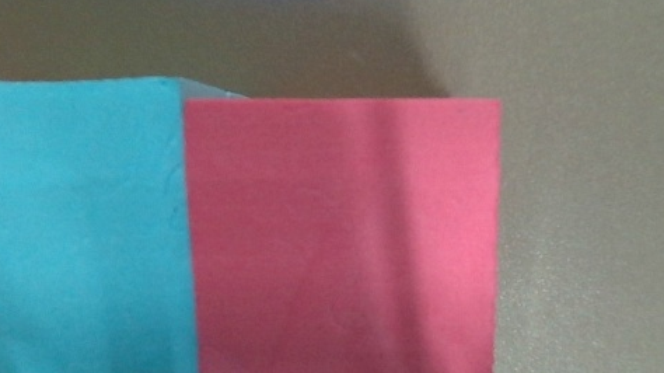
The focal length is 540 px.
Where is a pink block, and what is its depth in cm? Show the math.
Location: (343, 216)
Edges: (192, 249), (495, 249)
Span in the image = 495 - 192 = 303 px
Actual span ≈ 5.5 cm
Distance = focal length * actual span / span in the image = 540 * 5.5 / 303 = 9.8 cm
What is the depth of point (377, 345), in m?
0.101
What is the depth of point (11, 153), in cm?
9.6
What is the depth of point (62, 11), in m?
0.156
